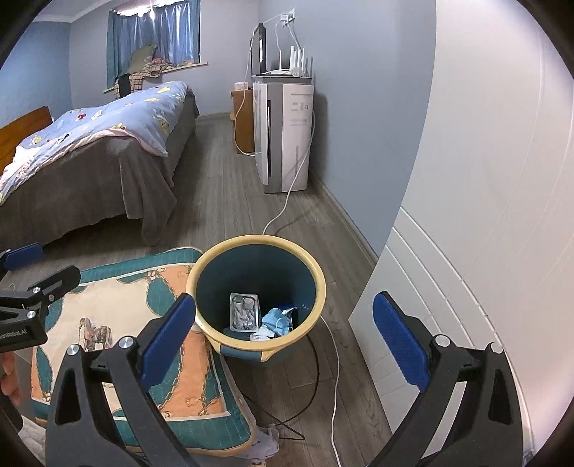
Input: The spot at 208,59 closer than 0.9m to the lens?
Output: No
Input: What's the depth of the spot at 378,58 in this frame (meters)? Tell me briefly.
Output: Estimated at 0.459m.
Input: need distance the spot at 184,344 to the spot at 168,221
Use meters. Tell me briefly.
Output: Close to 0.796m.
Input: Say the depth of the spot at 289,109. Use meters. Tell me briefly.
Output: Roughly 0.882m from the viewpoint.
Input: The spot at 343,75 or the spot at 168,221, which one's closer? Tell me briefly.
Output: I'd say the spot at 343,75.
